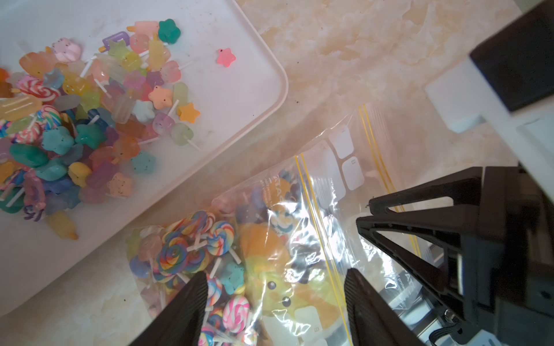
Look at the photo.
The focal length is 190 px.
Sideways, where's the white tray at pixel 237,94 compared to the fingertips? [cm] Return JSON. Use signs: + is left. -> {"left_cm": 4.2}
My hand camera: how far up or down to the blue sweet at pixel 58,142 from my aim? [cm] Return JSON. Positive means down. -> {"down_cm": -2.9}
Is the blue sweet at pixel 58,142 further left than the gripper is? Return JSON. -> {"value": true}
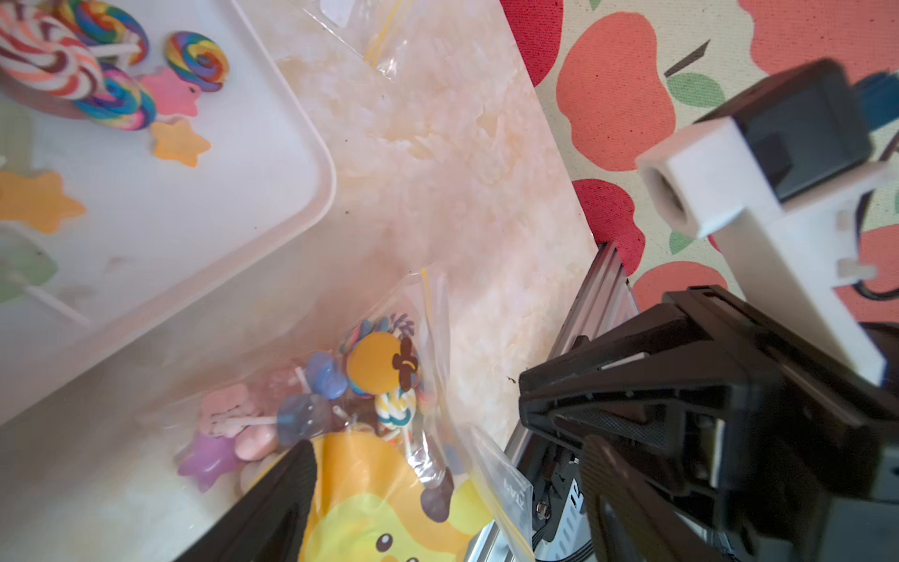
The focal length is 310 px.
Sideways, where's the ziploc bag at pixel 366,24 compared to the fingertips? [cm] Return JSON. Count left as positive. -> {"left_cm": 5.8}
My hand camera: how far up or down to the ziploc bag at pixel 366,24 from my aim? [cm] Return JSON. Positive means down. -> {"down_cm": -14.0}
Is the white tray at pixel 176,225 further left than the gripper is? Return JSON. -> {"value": true}
